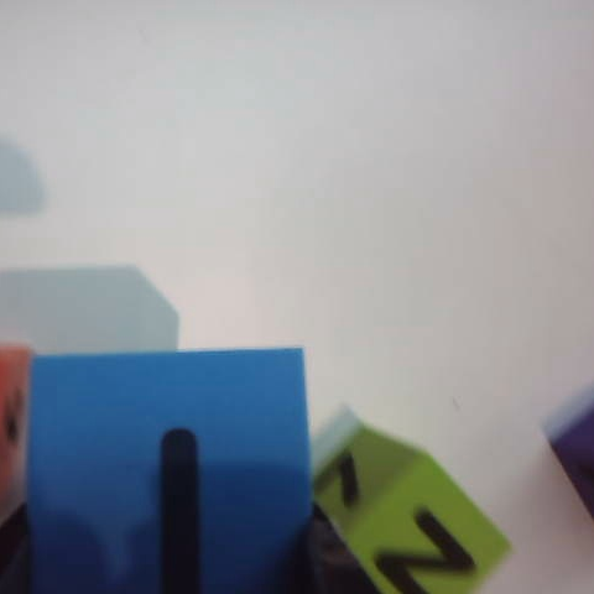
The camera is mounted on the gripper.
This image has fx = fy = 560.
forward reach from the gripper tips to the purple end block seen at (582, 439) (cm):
12.4
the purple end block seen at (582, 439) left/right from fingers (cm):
right 16.5
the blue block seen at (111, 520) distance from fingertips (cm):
1.1
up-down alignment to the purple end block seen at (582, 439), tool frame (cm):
down 9.5
